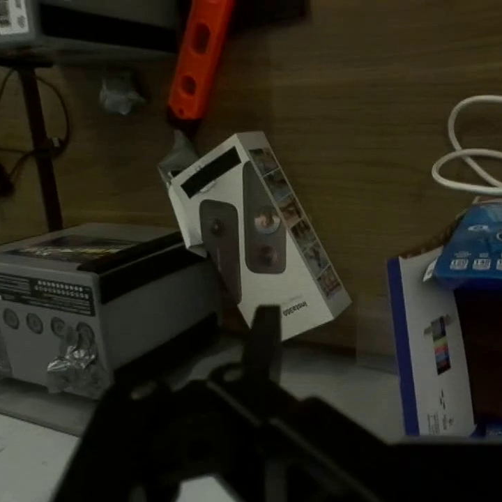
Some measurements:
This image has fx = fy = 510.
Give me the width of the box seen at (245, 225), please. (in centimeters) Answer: 12.4 centimetres
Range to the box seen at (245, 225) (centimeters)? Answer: 58.1 centimetres
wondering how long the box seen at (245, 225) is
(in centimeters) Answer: 23.0 centimetres
